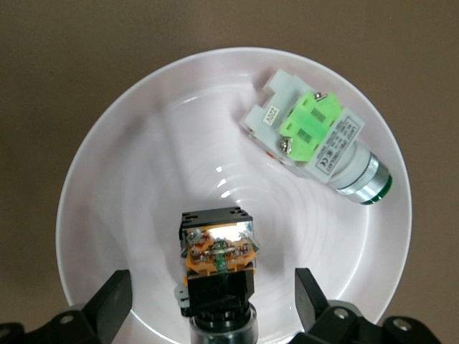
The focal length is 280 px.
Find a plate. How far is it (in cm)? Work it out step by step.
Position in the image: (168, 152)
Opposite edges: (62, 195), (409, 195)
Span in pixels = 409 − 62 = 347 px
True span ≈ 17.9 cm
Distance from the camera = focal length × true span ÷ span in pixels = 280 × 17.9 ÷ 347 = 14.4 cm
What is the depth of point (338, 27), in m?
0.16
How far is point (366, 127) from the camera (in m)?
0.15
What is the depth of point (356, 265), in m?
0.17
